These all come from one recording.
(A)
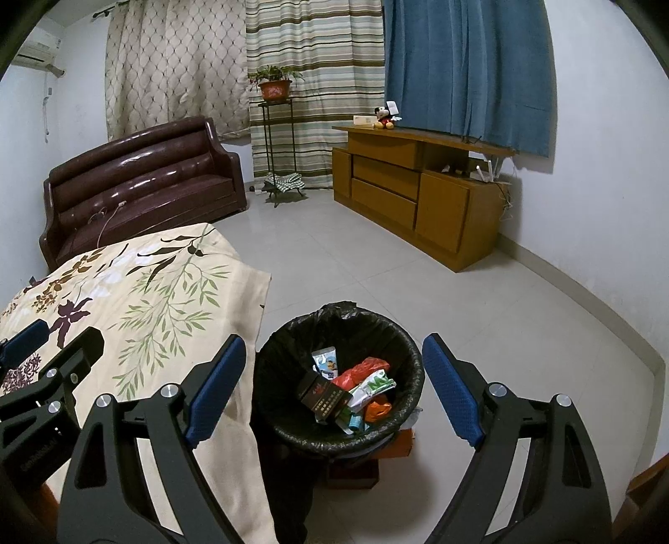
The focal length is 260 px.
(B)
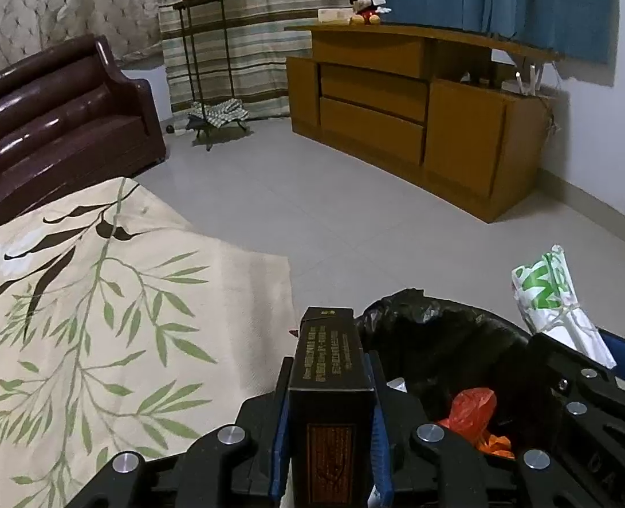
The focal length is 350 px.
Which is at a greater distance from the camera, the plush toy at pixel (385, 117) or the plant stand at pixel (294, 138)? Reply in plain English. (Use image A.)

From the camera's viewpoint, the farther of the plush toy at pixel (385, 117) and the plant stand at pixel (294, 138) is the plant stand.

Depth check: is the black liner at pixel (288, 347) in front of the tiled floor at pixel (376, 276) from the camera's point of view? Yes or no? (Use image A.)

yes

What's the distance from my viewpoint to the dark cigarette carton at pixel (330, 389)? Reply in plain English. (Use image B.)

The z-distance from the camera to the dark cigarette carton at pixel (330, 389) is 0.3 ft.

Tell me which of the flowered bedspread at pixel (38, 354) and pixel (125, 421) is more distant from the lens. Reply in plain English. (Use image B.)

Of the two, the flowered bedspread at pixel (38, 354) and pixel (125, 421), the farther is the flowered bedspread at pixel (38, 354).

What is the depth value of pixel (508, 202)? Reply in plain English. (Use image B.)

The camera sees pixel (508, 202) at a depth of 4.2 ft.

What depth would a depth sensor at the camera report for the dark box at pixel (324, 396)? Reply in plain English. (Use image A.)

Judging by eye, the dark box at pixel (324, 396) is 1.1 ft from the camera.

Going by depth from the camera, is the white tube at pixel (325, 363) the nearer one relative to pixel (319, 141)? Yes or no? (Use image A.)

yes

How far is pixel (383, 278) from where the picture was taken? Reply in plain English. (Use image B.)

The camera depth at pixel (383, 278) is 3.4 ft.

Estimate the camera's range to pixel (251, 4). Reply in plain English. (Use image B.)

Looking through the camera, pixel (251, 4) is about 5.9 ft away.

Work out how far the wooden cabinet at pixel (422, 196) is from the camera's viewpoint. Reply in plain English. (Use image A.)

The image puts the wooden cabinet at pixel (422, 196) at a depth of 4.3 ft.

